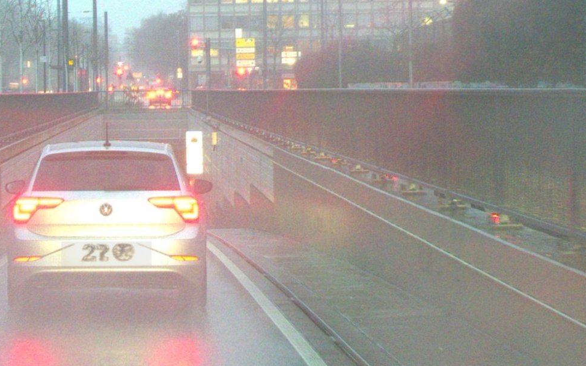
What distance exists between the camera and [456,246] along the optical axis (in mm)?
16493

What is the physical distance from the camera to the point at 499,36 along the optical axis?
5614cm

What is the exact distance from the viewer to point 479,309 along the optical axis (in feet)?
50.2

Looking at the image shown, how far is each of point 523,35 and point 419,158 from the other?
3095cm

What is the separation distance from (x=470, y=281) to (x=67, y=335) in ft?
10.6

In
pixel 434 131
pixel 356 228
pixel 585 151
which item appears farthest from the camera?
pixel 356 228

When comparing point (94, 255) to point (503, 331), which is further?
point (94, 255)

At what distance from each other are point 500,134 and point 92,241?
3326mm

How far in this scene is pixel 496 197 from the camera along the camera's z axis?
51.7 ft

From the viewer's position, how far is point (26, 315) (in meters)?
16.3

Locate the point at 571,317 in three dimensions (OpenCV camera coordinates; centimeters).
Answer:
(160, 77, 1190)

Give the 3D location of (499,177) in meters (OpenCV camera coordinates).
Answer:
(1.58, -0.04, 15.84)

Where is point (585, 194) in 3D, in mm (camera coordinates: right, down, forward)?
(1785, 68, 12677)

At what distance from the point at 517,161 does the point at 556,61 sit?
33512 millimetres

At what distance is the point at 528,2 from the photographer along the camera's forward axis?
50.2m

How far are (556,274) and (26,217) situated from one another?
5.33m

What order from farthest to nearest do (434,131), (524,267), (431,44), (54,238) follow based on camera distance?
(431,44)
(434,131)
(54,238)
(524,267)

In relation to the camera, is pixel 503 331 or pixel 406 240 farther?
pixel 406 240

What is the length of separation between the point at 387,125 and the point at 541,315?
1038 centimetres

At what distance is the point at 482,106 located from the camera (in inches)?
643

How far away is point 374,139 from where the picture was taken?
82.3ft

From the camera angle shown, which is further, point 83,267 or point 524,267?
point 83,267

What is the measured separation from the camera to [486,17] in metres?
58.9
